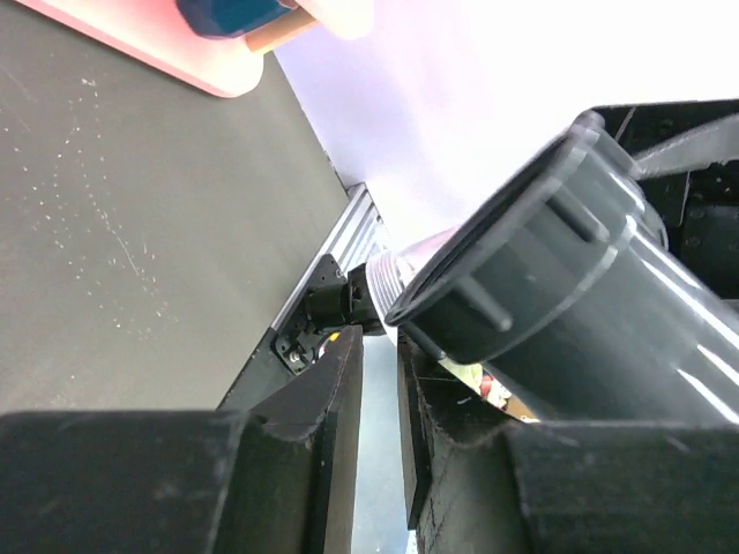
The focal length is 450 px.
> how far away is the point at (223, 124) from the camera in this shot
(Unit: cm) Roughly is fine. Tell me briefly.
The point at (223, 124) lies at roughly 55 centimeters from the camera.
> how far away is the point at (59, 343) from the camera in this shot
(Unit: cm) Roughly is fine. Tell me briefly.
The point at (59, 343) lies at roughly 35 centimeters from the camera.
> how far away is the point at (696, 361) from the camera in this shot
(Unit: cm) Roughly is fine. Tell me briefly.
The point at (696, 361) lies at roughly 9 centimeters from the camera.
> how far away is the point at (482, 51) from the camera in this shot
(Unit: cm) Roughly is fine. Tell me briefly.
The point at (482, 51) lies at roughly 63 centimeters from the camera.
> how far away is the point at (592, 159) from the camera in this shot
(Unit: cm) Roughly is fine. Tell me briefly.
The point at (592, 159) lies at roughly 9 centimeters from the camera.
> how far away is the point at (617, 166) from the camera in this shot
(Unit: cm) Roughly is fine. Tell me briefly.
The point at (617, 166) lies at roughly 9 centimeters from the camera.
